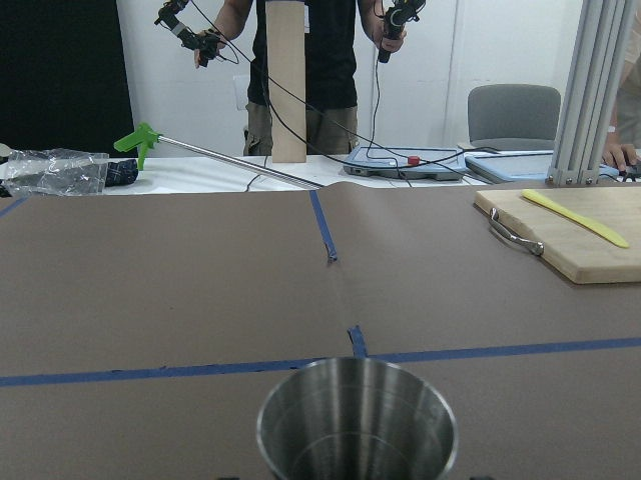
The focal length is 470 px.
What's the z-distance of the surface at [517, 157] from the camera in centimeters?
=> 119.9
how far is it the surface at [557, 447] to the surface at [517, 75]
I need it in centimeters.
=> 270.2
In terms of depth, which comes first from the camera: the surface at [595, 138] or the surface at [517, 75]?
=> surface at [595, 138]
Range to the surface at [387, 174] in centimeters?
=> 112.8
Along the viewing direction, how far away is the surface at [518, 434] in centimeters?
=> 26.3
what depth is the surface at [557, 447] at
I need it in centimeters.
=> 25.4
